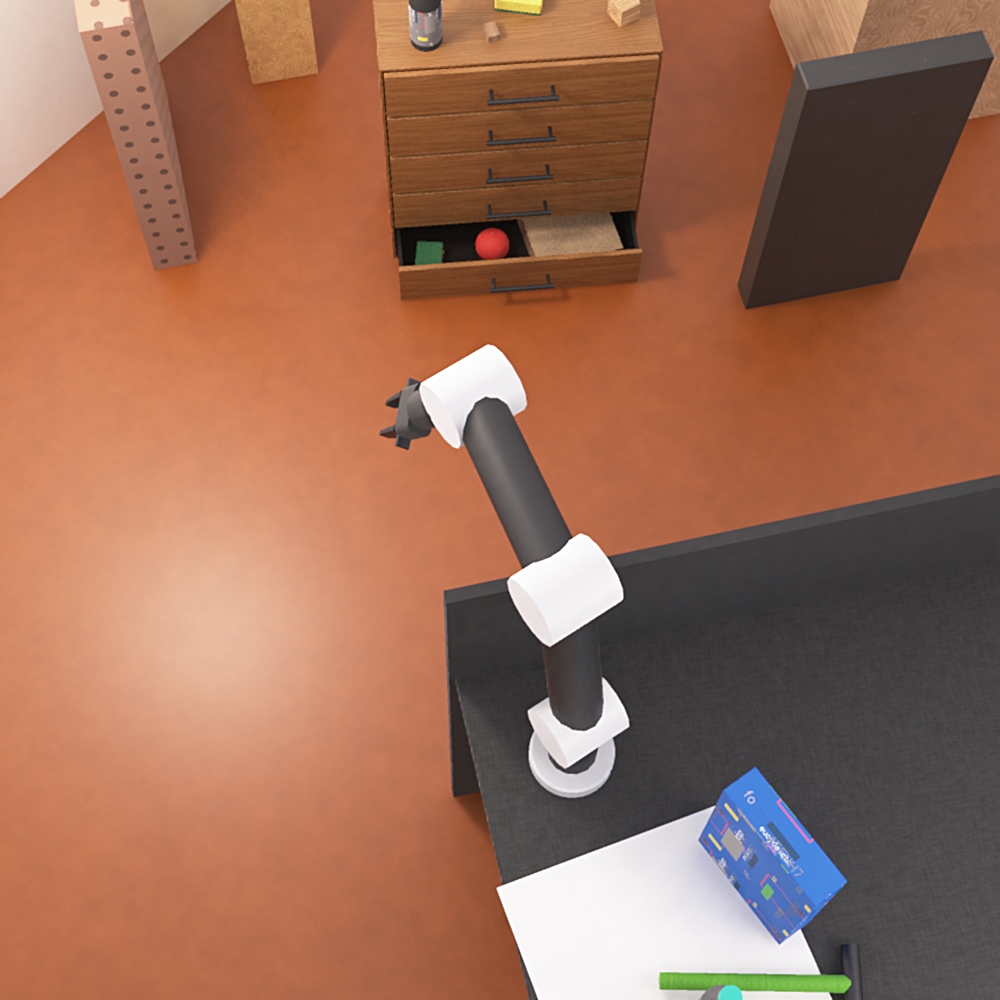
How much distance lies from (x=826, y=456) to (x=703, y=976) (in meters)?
1.468

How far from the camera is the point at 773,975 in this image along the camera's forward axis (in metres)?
2.367

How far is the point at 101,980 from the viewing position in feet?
10.000

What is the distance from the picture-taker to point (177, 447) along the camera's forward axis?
3.524 meters

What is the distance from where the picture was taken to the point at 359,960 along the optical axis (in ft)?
10.074

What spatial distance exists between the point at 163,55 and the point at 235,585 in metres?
1.400

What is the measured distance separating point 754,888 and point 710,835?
98mm

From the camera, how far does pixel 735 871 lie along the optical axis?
2389 millimetres

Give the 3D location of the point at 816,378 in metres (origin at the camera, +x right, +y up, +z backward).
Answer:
(0.696, 0.267, -3.621)

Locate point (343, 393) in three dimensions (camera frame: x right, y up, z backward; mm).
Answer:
(-341, 232, -3587)

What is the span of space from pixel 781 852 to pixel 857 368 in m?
1.688

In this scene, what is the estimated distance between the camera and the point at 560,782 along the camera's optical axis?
2472 mm

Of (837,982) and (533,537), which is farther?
(837,982)

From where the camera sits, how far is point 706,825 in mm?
2386

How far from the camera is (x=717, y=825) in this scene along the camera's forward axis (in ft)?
7.669

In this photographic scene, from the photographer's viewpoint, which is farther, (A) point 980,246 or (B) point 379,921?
(A) point 980,246

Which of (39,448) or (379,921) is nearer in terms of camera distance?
(379,921)
